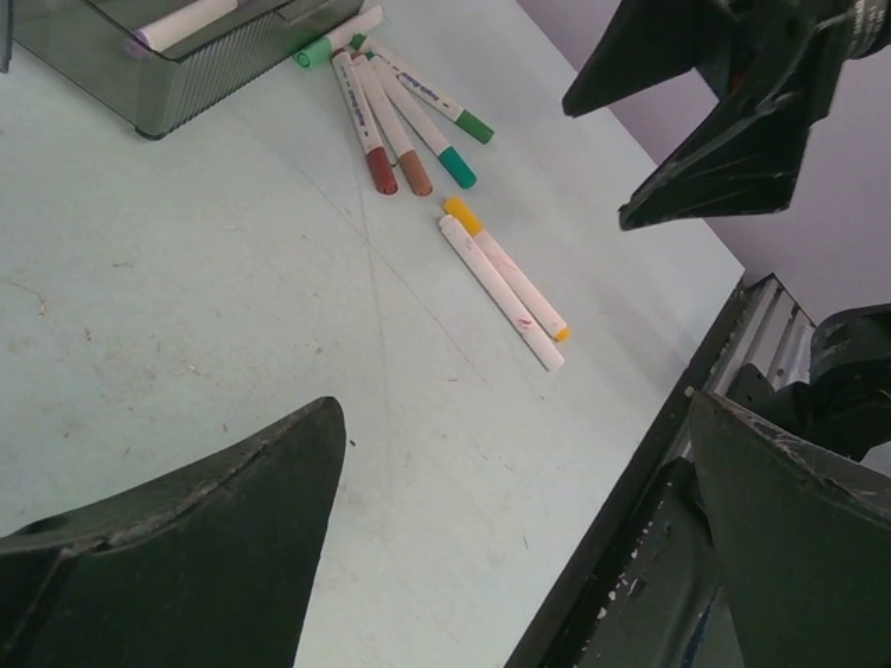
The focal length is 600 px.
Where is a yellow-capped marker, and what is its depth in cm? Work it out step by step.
Location: (458, 209)
Opposite edges: (448, 199), (566, 339)
Span in pixels = √((566 - 448)² + (339 - 199)²) = 183 px
Physical span ≈ 12.3 cm
Distance from the camera = focal length · physical span / span in pixels = 600 · 12.3 / 183 = 40.3 cm
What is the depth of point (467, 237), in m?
0.387
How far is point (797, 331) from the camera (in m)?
0.667
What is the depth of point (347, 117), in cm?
39.4
